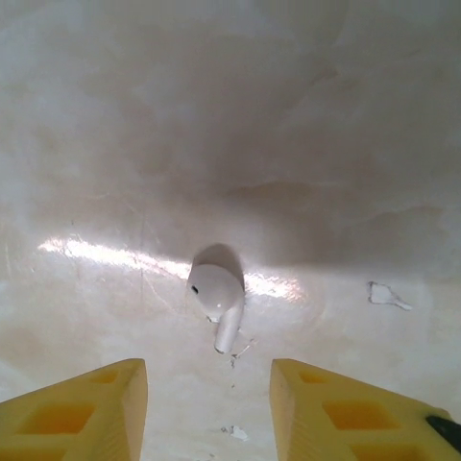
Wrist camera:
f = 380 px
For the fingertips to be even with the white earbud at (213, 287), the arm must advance 3.0 cm.
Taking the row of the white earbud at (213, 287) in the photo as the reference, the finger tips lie below it.
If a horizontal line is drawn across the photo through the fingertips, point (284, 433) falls below it.
